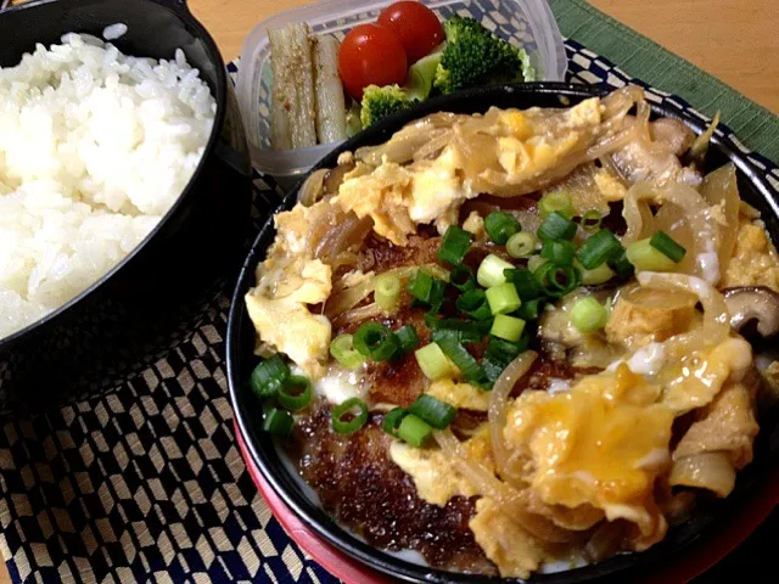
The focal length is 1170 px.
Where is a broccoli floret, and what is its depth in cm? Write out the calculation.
Location: (477, 57)
Endpoints: (443, 52), (532, 68)
Apparent size = √((532 − 443)² + (68 − 52)²) = 90 px
Real size ≈ 3.6 cm
Distance = focal length × real size / apparent size = 1170 × 3.6 / 90 = 46.8 cm
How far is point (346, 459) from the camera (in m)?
0.333
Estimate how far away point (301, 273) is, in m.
0.362
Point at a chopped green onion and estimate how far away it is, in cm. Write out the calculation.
Location: (458, 353)
Endpoints: (438, 331), (477, 377)
Apparent size = √((477 − 438)² + (377 − 331)²) = 60 px
Real size ≈ 1.7 cm
Distance = focal length × real size / apparent size = 1170 × 1.7 / 60 = 33.1 cm
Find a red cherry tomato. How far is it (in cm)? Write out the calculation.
Location: (370, 59)
Endpoints: (341, 77), (399, 43)
Apparent size = √((399 − 341)² + (77 − 43)²) = 67 px
Real size ≈ 2.8 cm
Distance = focal length × real size / apparent size = 1170 × 2.8 / 67 = 48.9 cm
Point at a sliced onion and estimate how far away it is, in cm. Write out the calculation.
Location: (499, 492)
Endpoints: (433, 434), (561, 543)
Apparent size = √((561 − 433)² + (543 − 434)²) = 168 px
Real size ≈ 4.4 cm
Distance = focal length × real size / apparent size = 1170 × 4.4 / 168 = 30.6 cm
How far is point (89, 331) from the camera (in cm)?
37.5
